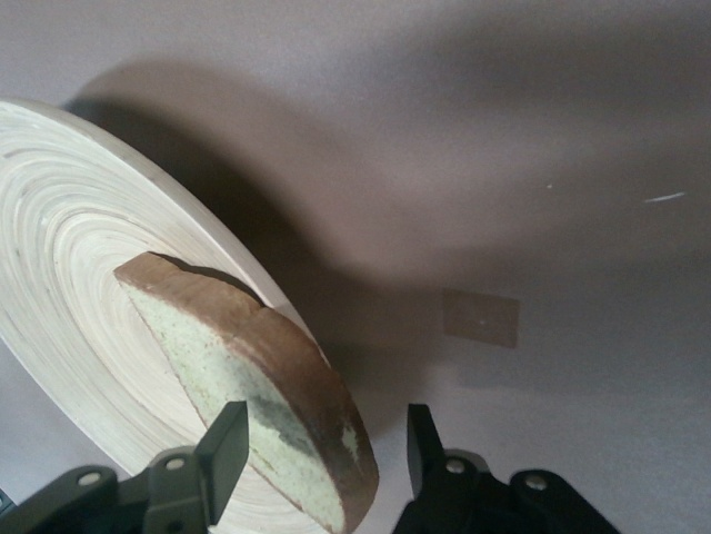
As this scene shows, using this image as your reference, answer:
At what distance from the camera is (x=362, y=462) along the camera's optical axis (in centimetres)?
14.9

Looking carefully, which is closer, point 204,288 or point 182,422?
point 204,288

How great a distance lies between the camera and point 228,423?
0.456 feet

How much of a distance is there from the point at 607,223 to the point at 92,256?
10.18 inches

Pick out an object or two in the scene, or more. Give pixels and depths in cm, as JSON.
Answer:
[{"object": "plate", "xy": [67, 256], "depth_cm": 25.7}, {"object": "bread", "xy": [257, 379], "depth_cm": 14.3}]

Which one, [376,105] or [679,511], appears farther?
[679,511]

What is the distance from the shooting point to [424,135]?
14.2cm

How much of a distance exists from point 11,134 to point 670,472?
0.299 m

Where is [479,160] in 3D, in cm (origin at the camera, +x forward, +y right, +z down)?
(13.8, 3.9, -3.5)

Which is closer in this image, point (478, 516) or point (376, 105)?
point (478, 516)

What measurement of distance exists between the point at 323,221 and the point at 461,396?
98mm

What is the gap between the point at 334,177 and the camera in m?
0.167

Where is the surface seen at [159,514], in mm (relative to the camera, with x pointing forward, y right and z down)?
(89, -42, 51)

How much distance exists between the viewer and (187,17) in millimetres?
162

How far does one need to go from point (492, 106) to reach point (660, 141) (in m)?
0.046

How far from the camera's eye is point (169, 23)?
16.7 centimetres

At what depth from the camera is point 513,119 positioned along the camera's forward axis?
128 mm

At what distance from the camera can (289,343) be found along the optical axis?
0.461ft
